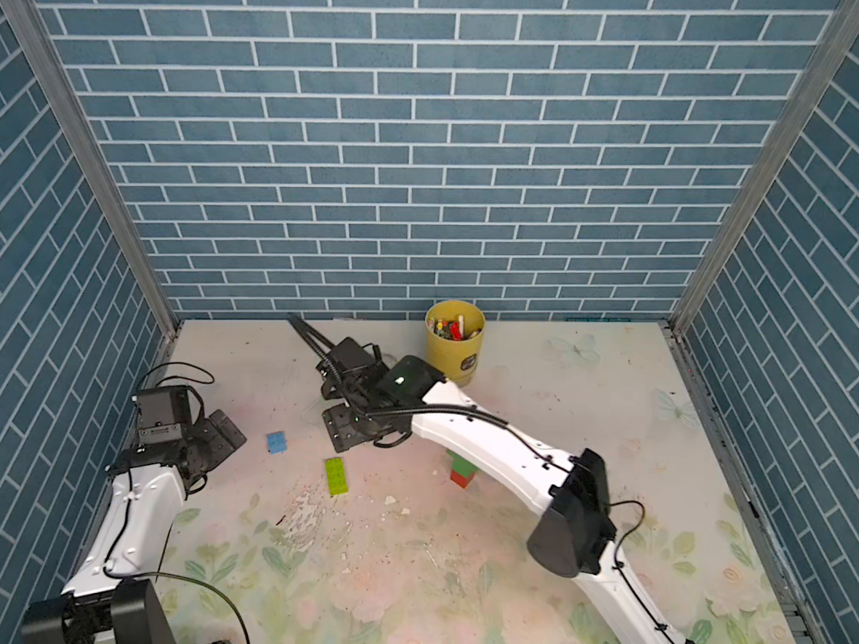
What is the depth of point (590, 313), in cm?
126.3
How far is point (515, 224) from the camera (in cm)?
106.8
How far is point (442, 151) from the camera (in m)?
0.952
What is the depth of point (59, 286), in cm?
88.2
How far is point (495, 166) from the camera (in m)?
0.973
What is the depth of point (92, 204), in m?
0.982
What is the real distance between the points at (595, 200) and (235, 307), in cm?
81.1
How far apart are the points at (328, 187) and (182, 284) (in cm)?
42.1
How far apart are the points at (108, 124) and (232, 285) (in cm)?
37.7
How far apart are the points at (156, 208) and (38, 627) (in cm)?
84.7
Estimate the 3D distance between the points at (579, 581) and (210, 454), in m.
0.522
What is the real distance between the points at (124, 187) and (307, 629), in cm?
84.9
